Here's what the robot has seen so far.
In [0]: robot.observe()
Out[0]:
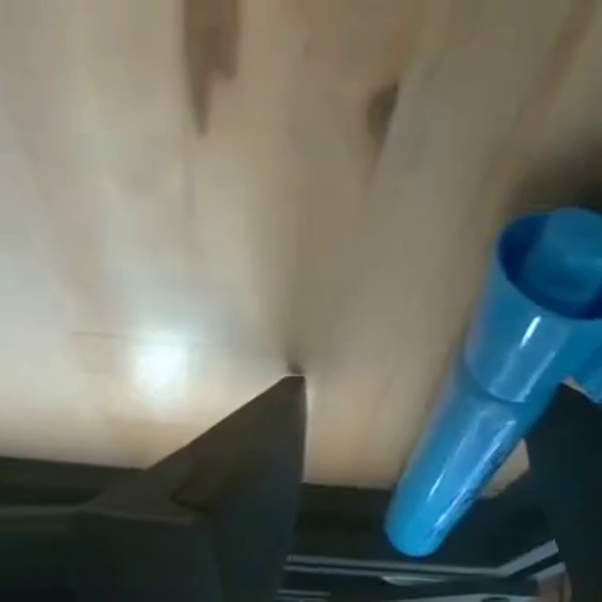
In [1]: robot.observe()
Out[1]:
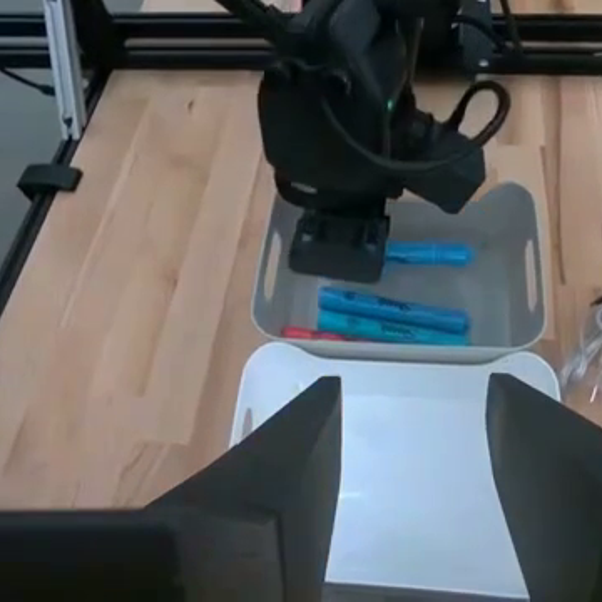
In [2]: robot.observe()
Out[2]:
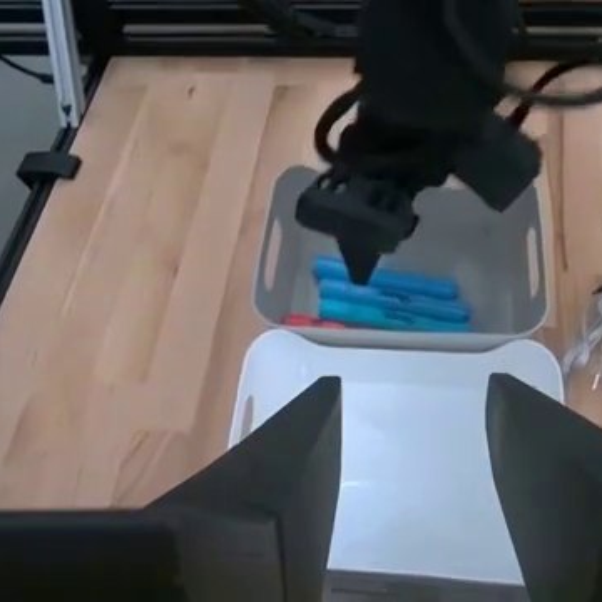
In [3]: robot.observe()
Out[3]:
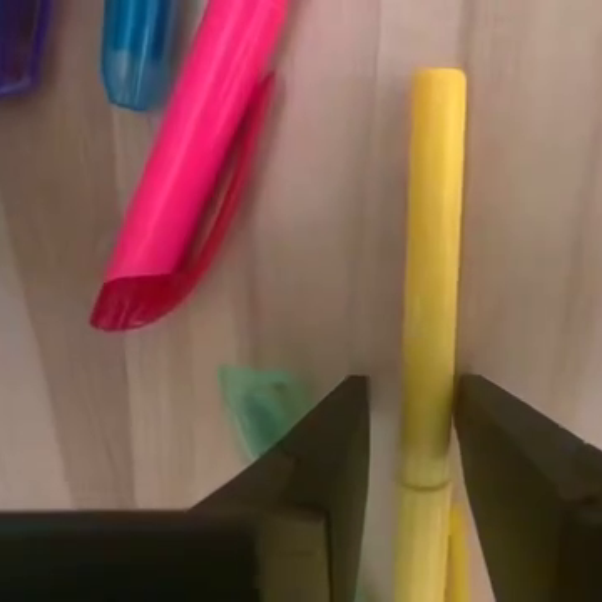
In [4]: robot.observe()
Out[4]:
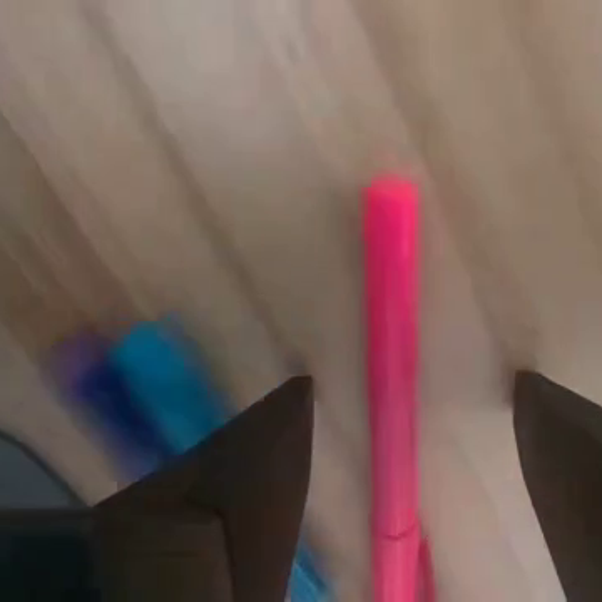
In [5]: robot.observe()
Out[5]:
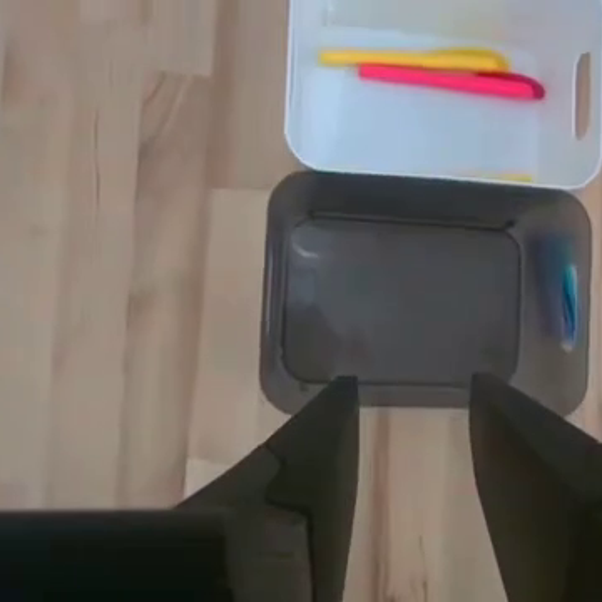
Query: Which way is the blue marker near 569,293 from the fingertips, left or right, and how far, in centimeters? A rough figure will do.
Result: Looks like 14 cm right.
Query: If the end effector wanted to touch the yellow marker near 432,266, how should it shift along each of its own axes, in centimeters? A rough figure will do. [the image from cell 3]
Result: 0 cm right, 3 cm up and 1 cm back from the fingertips.
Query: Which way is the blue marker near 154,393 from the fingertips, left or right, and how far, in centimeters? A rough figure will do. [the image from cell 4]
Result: It's 5 cm left.
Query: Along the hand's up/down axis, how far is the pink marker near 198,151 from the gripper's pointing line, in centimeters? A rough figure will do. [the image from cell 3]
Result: I'd say 5 cm up.
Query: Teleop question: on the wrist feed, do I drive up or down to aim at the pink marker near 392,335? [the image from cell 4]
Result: Up, in the camera frame.
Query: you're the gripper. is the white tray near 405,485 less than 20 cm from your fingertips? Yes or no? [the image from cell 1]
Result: No
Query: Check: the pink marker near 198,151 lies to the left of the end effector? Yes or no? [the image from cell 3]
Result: Yes
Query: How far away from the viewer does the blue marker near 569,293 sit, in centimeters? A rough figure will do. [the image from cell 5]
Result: 40 cm, roughly.
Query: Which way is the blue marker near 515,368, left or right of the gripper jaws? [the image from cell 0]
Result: Should be right.
